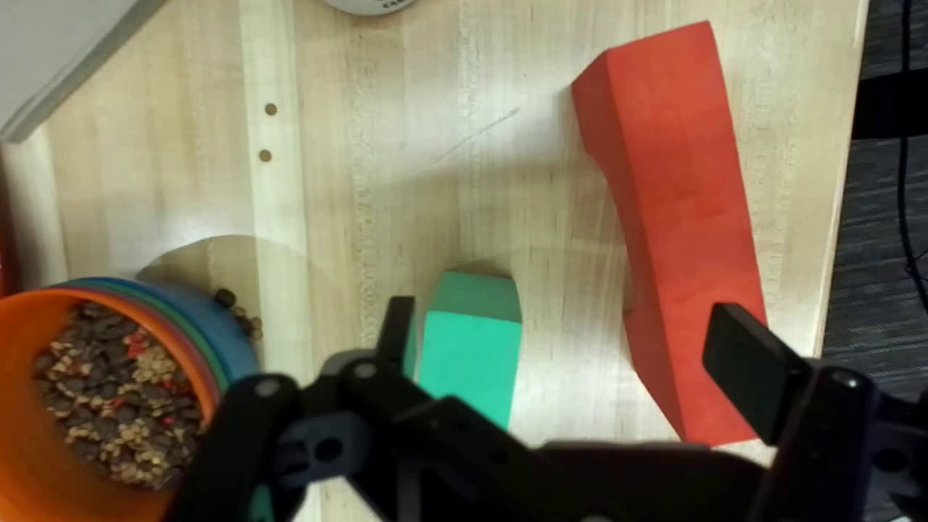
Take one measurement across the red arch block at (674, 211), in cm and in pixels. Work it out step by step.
Physical size: about 14.8 cm
Edge pixels: (637, 40), (726, 442)
Size in the image = sqrt((726 - 637)^2 + (442 - 40)^2) = 412 px
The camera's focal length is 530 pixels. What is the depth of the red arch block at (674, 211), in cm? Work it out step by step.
Distance from the camera = focal length * physical size / size in the image = 530 * 14.8 / 412 = 19.0 cm
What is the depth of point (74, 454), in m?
0.263
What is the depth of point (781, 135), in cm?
24.8
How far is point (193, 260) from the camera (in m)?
0.278
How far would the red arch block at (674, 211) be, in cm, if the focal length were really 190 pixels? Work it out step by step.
Distance from the camera = focal length * physical size / size in the image = 190 * 14.8 / 412 = 6.8 cm
